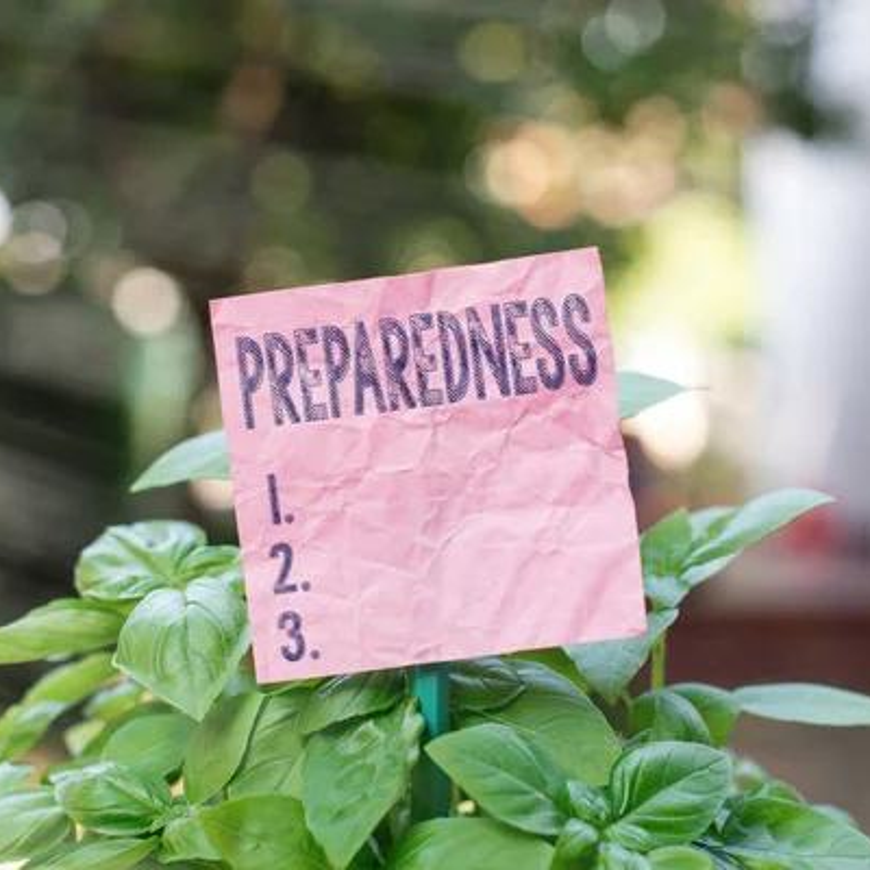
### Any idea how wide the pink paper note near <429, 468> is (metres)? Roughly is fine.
0.08

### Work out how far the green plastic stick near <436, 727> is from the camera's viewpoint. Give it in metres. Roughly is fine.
0.37

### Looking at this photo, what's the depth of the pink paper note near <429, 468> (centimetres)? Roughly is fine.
37

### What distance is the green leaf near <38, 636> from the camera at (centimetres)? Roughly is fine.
39

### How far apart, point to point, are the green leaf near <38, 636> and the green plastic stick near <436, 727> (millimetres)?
84

